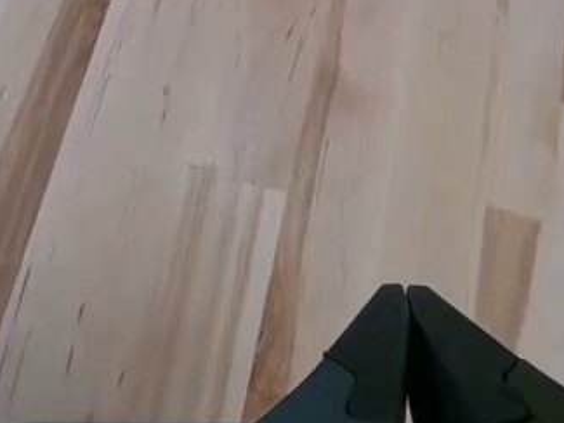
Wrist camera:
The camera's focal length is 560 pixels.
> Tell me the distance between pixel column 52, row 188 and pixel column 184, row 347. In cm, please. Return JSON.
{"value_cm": 7.6}
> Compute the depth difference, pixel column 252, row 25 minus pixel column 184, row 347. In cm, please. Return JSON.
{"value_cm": 3.7}
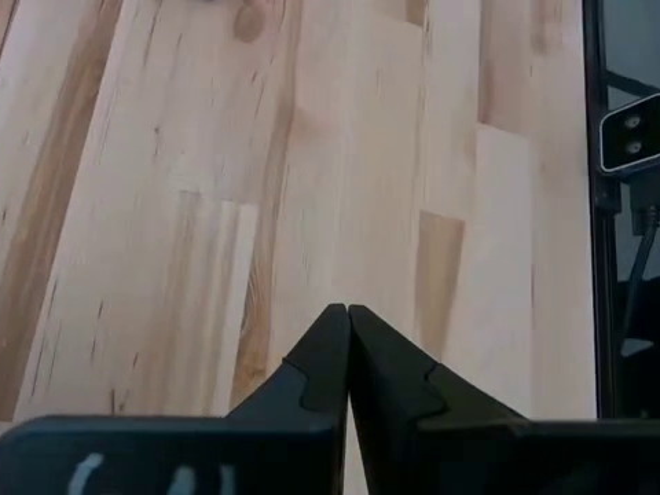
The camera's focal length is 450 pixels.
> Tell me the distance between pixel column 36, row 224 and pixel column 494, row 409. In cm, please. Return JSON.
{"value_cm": 20.5}
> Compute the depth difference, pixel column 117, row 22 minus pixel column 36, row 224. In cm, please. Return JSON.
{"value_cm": 3.2}
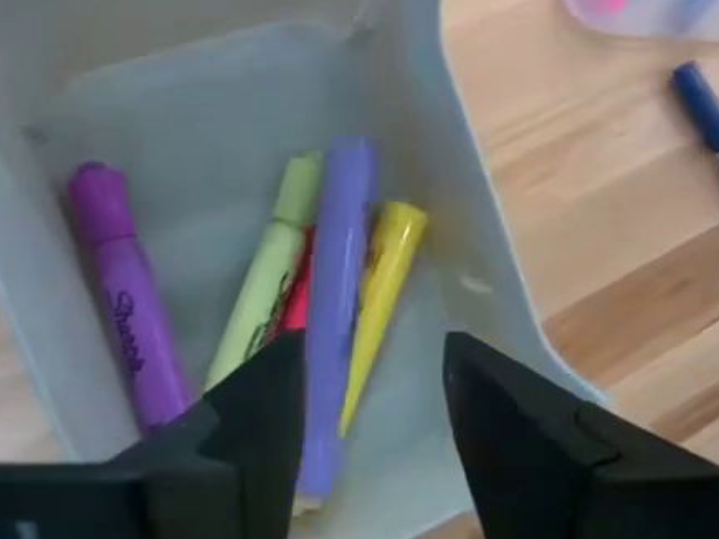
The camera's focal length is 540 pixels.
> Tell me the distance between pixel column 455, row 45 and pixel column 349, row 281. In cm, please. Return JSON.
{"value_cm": 11.8}
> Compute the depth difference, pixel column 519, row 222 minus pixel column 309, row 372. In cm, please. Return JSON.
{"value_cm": 5.5}
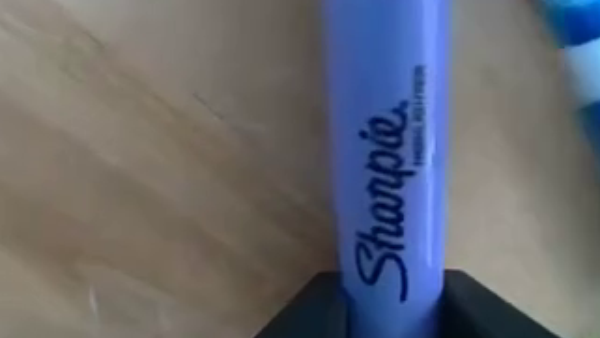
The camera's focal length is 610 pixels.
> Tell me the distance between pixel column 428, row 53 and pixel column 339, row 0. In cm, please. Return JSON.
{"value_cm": 1.4}
